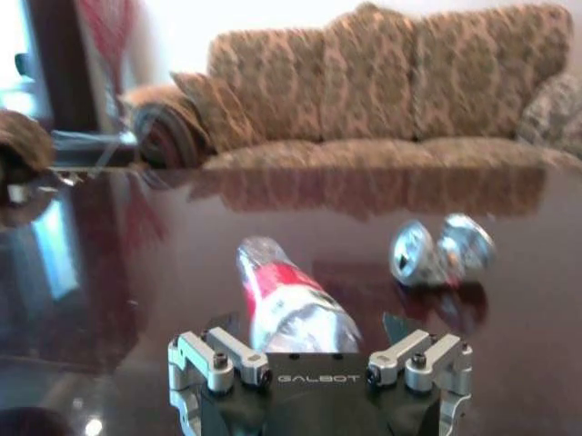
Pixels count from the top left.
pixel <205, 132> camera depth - 1.43 meters.
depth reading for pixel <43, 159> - 1.13 meters.
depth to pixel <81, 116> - 2.28 meters.
